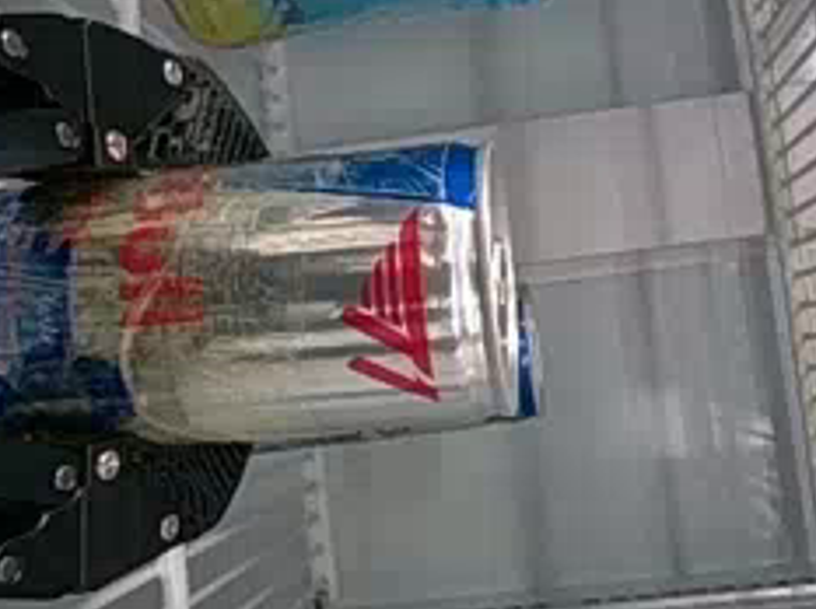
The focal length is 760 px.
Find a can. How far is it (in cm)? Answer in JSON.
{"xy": [257, 302], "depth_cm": 13.3}
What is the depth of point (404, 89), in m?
0.46
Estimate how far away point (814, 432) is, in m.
0.41
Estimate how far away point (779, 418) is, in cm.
43.5
